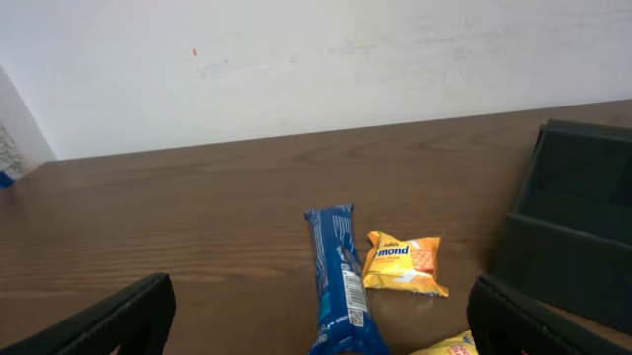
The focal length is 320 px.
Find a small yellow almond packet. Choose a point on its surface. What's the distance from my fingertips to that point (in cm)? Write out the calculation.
Where the fingertips would meet: pixel (315, 291), depth ≈ 9.5 cm
Small yellow almond packet: pixel (402, 264), depth ≈ 27.7 cm
Forward = object depth - fingertip depth = 27.7 - 9.5 = 18.2 cm
Right of the fingertips ≈ 7.4 cm
Down from the fingertips ≈ 4.1 cm
Straight-line distance = √(forward² + right² + down²) = √(18.2² + 7.4² + 4.1²) = 20.1 cm
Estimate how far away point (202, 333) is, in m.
0.272
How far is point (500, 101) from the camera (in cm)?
58.8
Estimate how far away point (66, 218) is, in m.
0.450
